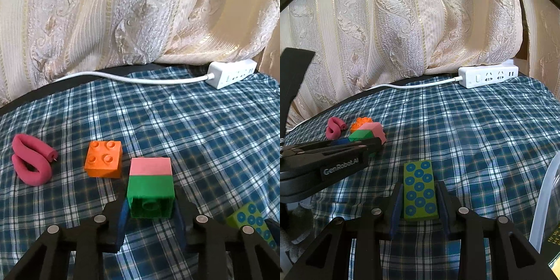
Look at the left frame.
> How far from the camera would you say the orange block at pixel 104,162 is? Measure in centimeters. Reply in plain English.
The orange block at pixel 104,162 appears at a camera distance of 13.5 centimeters.
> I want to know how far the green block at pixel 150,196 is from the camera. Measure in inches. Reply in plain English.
In camera coordinates, the green block at pixel 150,196 has a depth of 3.8 inches.
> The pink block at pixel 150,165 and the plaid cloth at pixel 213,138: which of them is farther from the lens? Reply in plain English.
Between the pink block at pixel 150,165 and the plaid cloth at pixel 213,138, the greater distance from the camera belongs to the plaid cloth.
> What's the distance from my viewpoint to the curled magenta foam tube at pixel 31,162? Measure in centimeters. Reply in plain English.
The depth of the curled magenta foam tube at pixel 31,162 is 13.2 centimeters.
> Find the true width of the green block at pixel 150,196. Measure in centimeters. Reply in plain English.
A gripper closing on the green block at pixel 150,196 needs an opening of about 3.1 centimeters.
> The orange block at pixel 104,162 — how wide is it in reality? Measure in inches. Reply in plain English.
The width across the orange block at pixel 104,162 works out to 1.3 inches.
